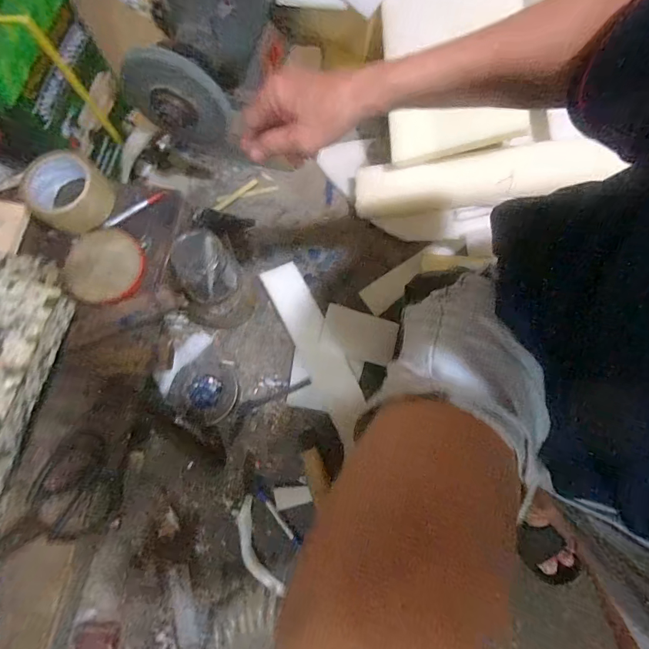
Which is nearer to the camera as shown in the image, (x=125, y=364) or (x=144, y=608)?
(x=125, y=364)

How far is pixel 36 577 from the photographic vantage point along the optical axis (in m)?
0.456

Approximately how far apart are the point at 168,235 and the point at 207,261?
0.065 meters

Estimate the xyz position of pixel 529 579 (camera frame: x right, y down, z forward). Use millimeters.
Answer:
(310, 386, 591)

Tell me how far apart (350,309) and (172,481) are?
409mm

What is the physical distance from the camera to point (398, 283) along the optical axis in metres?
0.713

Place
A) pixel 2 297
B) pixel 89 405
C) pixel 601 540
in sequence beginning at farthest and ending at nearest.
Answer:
pixel 89 405, pixel 2 297, pixel 601 540

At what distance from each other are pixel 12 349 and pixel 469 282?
48.8cm

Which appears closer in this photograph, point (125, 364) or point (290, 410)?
point (125, 364)

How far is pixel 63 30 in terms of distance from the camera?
59.0cm

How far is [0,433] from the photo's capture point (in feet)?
1.295

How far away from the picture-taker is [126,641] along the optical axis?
1.867 ft

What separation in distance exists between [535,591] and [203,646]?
1.620 feet

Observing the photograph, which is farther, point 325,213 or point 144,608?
point 325,213

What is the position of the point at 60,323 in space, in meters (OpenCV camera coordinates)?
(-0.310, -0.001, 0.458)

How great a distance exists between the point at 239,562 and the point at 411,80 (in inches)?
25.89

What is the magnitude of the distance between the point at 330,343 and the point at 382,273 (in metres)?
0.167

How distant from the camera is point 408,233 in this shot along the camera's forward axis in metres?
0.721

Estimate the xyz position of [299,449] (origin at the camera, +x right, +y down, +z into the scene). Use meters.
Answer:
(-0.040, 0.202, 0.630)

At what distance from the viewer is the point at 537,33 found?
30.0 centimetres

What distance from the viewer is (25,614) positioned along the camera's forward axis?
0.446 meters

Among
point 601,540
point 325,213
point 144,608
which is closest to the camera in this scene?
point 601,540

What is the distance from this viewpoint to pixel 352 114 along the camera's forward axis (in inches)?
13.41
